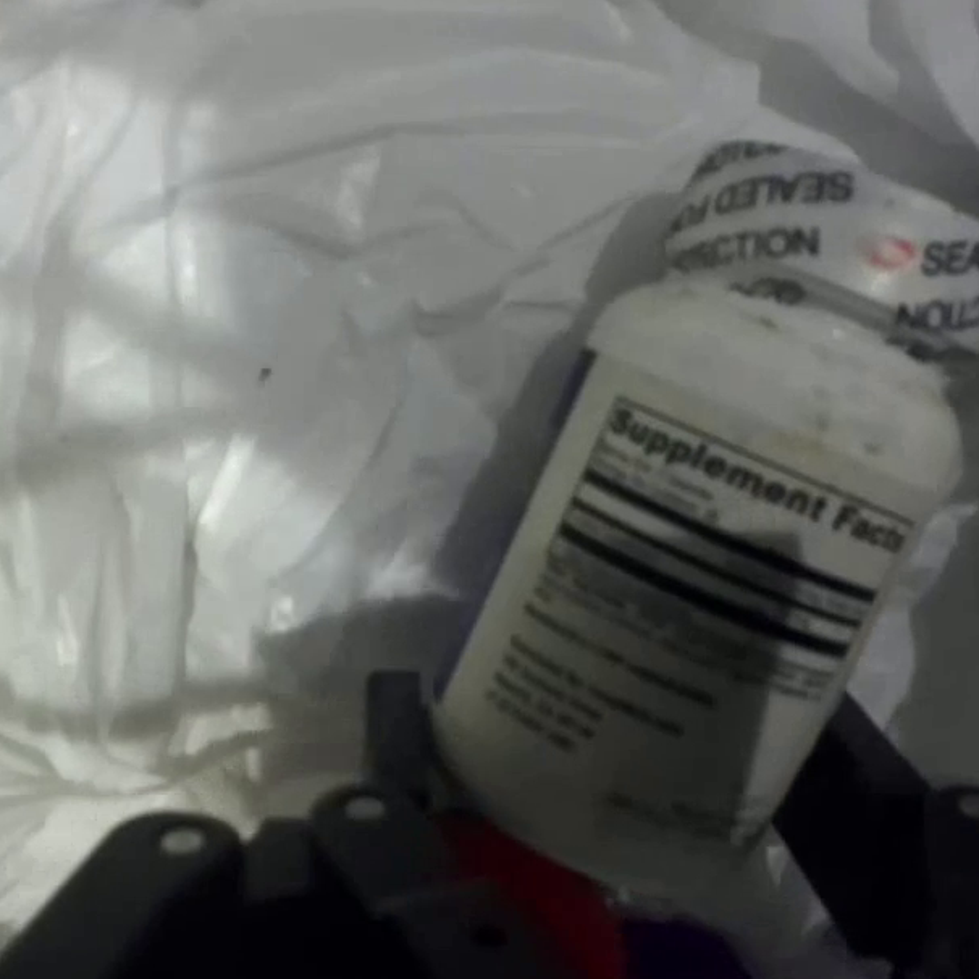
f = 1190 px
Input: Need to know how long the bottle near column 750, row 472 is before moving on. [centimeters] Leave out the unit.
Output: 8.5
